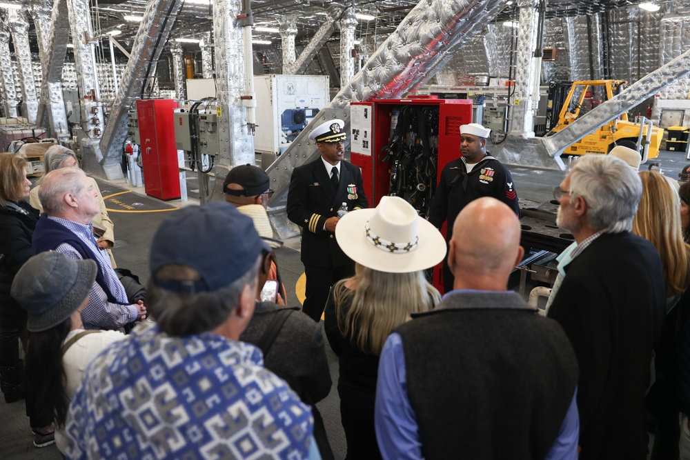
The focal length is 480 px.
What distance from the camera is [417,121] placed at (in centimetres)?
460

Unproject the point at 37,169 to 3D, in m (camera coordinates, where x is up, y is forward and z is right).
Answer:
(1.27, 10.04, -6.44)

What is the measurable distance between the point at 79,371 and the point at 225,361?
3.50ft

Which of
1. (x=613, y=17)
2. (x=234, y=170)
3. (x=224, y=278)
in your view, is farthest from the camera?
(x=613, y=17)

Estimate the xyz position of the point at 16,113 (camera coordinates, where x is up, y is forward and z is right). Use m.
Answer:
(3.77, 15.49, -10.63)

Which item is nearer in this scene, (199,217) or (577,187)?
(199,217)

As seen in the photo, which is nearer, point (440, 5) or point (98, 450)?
point (98, 450)

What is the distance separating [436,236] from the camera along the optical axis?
2.00 m

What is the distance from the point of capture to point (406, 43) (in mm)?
5277

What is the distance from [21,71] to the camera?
1385 centimetres

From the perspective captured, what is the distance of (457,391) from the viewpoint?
1.29 meters

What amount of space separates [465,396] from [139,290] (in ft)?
7.47

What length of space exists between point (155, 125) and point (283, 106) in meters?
5.63

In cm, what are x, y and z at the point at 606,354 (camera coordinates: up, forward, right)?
(-43, 165, 90)

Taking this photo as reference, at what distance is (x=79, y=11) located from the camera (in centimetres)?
980

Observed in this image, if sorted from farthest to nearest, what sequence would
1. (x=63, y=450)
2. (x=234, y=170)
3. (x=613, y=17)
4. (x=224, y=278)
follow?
(x=613, y=17)
(x=234, y=170)
(x=63, y=450)
(x=224, y=278)

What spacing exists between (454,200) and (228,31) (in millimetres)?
4418

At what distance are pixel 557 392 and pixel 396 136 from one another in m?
3.72

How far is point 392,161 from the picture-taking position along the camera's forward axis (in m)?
4.98

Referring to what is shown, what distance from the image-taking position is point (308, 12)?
53.7 ft

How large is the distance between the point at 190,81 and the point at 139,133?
307 inches

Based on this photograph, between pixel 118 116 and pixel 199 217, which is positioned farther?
pixel 118 116

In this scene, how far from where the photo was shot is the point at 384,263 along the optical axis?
1.75 metres
